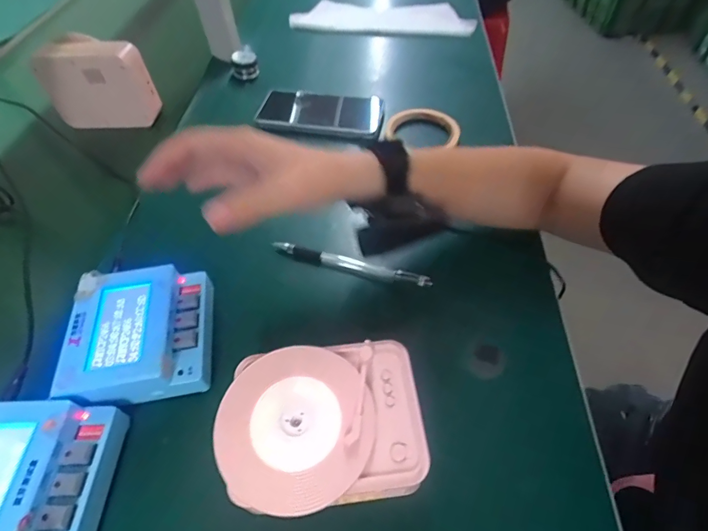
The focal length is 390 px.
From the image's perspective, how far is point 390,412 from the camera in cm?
26.4

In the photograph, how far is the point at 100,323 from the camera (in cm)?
30.5

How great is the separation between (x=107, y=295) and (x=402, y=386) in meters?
0.25

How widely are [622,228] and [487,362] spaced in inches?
5.73

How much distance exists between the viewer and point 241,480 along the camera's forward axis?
236 millimetres

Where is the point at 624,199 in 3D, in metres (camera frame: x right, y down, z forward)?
(0.198, -0.048, 0.288)

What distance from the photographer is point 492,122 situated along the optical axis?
729 mm

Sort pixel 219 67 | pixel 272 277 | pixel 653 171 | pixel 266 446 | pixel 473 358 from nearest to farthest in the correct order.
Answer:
pixel 266 446 → pixel 653 171 → pixel 473 358 → pixel 272 277 → pixel 219 67

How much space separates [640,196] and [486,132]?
0.53m

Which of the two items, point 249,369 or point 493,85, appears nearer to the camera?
point 249,369

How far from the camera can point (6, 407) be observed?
0.27 m

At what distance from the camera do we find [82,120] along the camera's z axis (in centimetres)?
55.1

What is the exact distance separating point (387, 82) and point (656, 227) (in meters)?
0.59

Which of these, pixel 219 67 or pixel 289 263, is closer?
pixel 289 263

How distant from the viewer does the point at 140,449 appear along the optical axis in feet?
0.98

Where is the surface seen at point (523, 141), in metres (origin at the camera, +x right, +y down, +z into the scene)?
(1.094, -0.803, 2.541)

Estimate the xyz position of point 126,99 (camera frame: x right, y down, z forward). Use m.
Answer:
(-0.303, -0.221, 0.523)

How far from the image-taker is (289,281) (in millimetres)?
389

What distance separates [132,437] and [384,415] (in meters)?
0.20

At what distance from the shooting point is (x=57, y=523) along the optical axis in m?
0.24

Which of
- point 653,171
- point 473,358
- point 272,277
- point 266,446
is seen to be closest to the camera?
point 266,446

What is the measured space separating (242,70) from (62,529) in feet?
1.92

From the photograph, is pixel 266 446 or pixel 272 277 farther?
pixel 272 277
